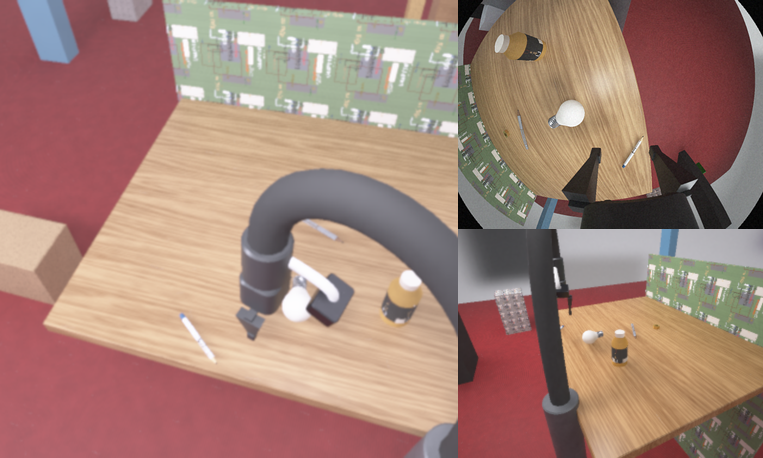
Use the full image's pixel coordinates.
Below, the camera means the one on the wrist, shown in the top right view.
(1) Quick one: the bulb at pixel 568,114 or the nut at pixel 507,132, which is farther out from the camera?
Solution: The nut
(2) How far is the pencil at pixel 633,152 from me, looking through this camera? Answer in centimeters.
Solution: 25.8 centimeters
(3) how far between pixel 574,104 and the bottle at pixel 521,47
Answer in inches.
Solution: 5.8 inches
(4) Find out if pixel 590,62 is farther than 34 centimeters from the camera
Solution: No
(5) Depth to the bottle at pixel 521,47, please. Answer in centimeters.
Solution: 10.5 centimeters
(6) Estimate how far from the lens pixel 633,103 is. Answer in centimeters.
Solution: 22.1 centimeters
